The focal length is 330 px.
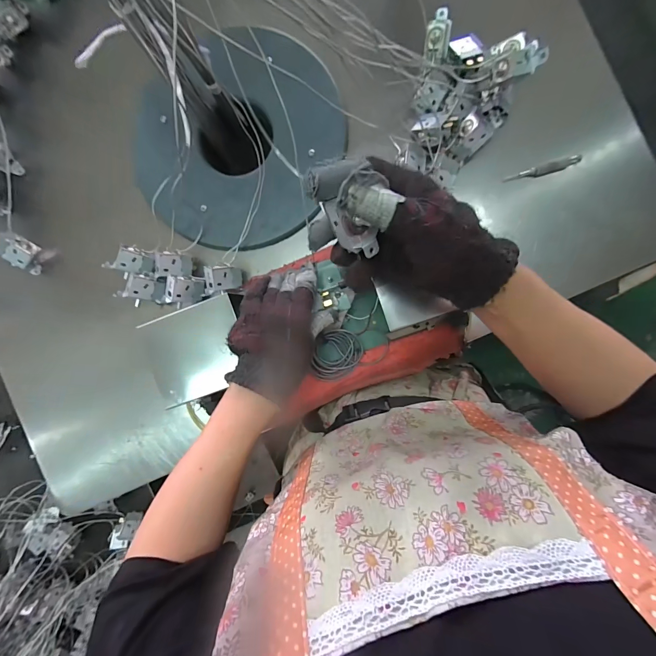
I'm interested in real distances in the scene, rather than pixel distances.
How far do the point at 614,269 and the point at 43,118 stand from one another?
942 mm

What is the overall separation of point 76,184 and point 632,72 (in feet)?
3.936

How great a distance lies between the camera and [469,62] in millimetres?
413

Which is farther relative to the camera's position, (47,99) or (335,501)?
(47,99)

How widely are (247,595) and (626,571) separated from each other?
0.206 meters

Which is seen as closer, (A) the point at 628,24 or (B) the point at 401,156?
(B) the point at 401,156

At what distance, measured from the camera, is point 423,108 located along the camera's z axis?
1.440ft

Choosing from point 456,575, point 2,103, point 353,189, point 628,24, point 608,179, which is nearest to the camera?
point 456,575

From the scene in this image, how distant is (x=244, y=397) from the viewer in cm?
33.9

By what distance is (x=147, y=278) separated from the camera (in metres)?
0.459

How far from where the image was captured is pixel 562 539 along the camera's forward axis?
0.179 meters

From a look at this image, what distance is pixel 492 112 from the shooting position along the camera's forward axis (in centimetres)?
40.4

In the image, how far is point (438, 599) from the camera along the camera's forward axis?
0.579ft

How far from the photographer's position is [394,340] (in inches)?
18.31

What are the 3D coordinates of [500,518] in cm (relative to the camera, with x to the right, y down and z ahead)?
(10.6, 11.7, 20.1)

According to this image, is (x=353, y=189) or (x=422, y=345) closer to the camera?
(x=353, y=189)

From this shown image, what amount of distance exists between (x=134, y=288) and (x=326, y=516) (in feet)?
1.292

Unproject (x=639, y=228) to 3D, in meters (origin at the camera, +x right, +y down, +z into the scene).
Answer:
(0.408, -0.130, 0.429)

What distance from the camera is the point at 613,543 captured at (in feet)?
0.572

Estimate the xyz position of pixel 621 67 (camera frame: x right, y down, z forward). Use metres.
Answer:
(0.671, -0.593, 0.747)

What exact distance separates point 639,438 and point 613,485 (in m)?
0.085

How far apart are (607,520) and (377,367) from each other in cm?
29.7

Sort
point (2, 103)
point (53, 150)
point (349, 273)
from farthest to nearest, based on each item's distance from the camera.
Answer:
point (53, 150) > point (2, 103) > point (349, 273)
